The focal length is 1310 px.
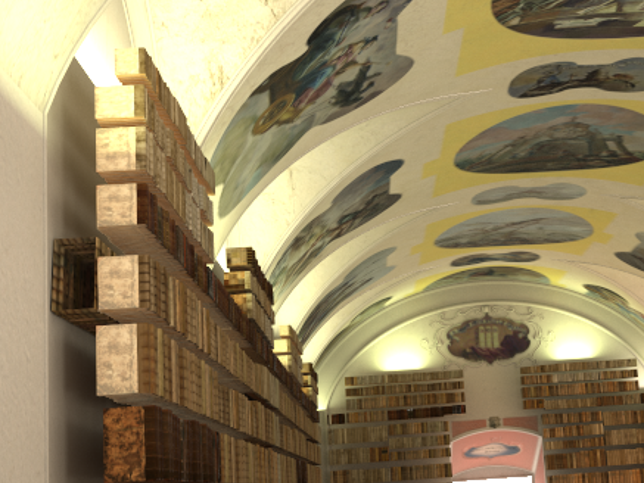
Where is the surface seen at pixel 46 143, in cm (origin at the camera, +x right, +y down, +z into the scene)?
(-175, -63, 861)

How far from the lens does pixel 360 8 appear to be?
1379 centimetres

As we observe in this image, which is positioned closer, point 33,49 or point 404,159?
point 33,49

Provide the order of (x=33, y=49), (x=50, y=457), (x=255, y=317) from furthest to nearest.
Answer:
(x=255, y=317)
(x=50, y=457)
(x=33, y=49)

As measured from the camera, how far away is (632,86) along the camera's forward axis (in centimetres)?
1969

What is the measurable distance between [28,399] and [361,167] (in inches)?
512

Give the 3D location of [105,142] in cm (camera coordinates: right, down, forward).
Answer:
(-146, -68, 910)

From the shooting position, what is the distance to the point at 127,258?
895 cm

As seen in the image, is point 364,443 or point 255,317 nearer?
point 255,317

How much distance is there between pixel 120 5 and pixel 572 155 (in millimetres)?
13456

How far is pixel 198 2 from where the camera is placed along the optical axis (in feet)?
41.3

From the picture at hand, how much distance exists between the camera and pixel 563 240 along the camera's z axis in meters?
32.0

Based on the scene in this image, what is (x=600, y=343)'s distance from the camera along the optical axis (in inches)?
1500

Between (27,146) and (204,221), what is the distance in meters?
4.56

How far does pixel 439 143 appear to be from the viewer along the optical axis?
2151cm

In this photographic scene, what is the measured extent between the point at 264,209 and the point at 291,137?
4382 millimetres

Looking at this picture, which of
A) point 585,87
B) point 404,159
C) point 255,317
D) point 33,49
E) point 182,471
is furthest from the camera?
point 404,159

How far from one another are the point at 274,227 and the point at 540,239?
1295 centimetres

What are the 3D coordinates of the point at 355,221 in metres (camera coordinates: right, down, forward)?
(0.64, -0.37, 24.24)

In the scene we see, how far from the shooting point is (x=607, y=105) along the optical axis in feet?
68.0

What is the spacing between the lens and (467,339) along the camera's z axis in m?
38.3

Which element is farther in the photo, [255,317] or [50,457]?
[255,317]

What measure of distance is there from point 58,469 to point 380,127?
1145cm
